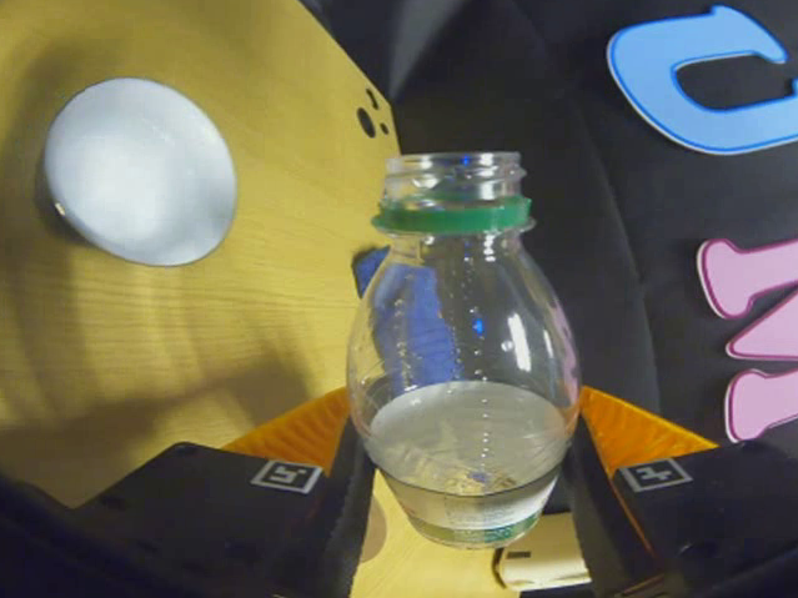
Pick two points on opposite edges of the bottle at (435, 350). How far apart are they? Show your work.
Actual size ≈ 5.6 cm
Edge pixels: (349, 350), (573, 350)
Size in the image = 573 - 349 = 224 px
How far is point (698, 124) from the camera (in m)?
0.443
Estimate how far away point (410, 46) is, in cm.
59.2
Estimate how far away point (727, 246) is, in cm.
41.2
